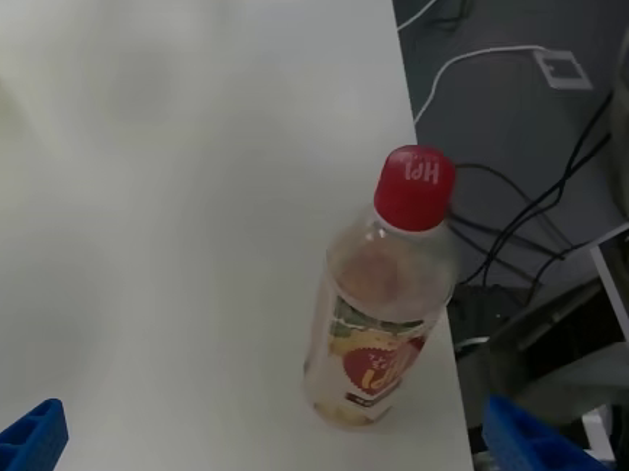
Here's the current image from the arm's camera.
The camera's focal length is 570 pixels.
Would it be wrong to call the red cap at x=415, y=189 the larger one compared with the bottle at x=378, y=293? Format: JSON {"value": "yes"}
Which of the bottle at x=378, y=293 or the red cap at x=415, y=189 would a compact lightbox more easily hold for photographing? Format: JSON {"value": "the red cap"}
